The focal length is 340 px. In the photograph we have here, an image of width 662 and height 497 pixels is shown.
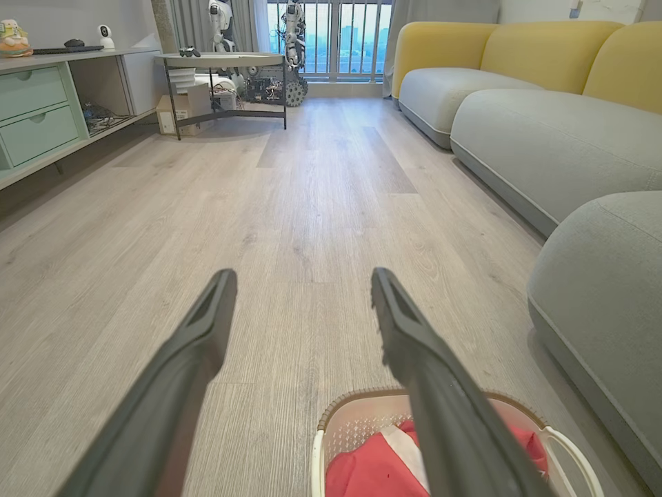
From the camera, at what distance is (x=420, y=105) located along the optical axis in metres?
2.18

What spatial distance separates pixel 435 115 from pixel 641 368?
5.596ft

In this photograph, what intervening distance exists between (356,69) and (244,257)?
3364mm

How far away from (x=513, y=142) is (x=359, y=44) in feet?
9.63

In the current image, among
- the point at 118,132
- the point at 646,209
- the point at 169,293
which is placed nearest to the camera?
the point at 646,209

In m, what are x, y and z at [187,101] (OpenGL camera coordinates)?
(-0.892, 0.913, -2.001)

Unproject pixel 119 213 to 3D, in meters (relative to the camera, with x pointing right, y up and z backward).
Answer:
(-0.802, 0.132, -1.217)

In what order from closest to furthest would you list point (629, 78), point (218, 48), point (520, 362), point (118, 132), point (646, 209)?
point (646, 209) < point (520, 362) < point (629, 78) < point (118, 132) < point (218, 48)

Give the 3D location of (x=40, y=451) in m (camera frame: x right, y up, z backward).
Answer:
(-0.483, -0.338, -0.519)

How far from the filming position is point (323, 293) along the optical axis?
2.876ft

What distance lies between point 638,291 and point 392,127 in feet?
7.06

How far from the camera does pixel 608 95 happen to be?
4.873ft

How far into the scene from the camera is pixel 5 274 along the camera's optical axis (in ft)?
2.96

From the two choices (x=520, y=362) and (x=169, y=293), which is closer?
(x=520, y=362)

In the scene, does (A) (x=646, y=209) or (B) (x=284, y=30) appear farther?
(B) (x=284, y=30)

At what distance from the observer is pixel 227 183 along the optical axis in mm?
1473

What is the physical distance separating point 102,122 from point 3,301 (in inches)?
46.81

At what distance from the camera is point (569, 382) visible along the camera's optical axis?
66.5 cm

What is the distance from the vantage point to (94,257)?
0.98 m

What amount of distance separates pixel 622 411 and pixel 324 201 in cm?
105.8

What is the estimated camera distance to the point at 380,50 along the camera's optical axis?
138.95 inches

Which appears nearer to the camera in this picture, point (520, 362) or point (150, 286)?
point (520, 362)

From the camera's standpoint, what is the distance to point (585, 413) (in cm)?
61.4
